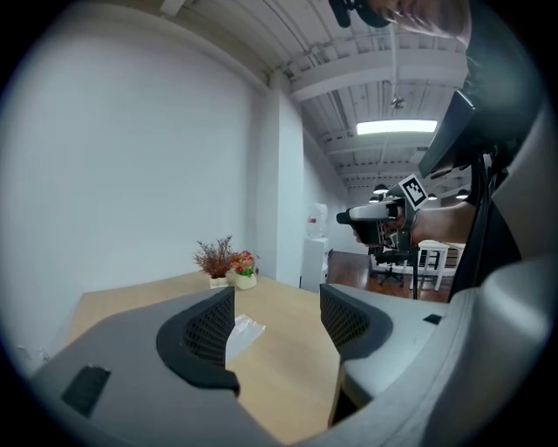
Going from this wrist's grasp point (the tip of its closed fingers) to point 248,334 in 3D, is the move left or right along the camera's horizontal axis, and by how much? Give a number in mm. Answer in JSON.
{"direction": "left", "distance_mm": 101}

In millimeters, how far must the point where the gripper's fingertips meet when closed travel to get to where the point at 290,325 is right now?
436

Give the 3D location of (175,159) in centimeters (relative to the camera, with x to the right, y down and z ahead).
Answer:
(-64.5, -38.8, 67.3)

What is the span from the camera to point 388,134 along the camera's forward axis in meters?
1.948

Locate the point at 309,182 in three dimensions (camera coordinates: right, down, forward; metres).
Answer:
(0.642, -0.759, 2.510)

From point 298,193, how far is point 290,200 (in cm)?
19.1

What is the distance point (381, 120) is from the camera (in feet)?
4.026

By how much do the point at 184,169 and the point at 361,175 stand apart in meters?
5.201

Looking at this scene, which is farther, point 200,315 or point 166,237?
point 166,237

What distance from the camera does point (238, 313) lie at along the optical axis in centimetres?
45.3

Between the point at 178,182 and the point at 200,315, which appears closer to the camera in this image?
the point at 200,315

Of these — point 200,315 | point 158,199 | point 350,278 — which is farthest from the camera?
point 350,278

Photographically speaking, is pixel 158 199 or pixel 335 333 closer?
pixel 335 333

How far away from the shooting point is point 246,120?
110.7 centimetres

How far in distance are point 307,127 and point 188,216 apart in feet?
8.182

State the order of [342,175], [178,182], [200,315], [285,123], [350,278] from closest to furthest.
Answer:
[200,315]
[178,182]
[285,123]
[350,278]
[342,175]

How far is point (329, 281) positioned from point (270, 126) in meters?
2.632

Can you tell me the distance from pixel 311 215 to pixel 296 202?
434 mm

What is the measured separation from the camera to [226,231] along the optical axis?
3.356 feet

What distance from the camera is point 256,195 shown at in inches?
50.49

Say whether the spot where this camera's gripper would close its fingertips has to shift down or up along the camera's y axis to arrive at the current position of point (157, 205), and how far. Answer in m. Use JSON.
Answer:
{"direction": "up", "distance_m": 0.140}

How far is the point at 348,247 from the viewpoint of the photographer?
155.84 inches

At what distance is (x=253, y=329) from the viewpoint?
37.5cm

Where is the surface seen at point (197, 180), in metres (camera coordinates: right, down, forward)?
(-0.552, -0.278, 0.812)

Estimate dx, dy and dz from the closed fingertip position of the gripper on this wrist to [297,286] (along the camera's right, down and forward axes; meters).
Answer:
(0.245, 0.772, 1.421)

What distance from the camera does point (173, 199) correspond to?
2.272ft

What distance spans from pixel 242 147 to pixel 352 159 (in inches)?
158.47
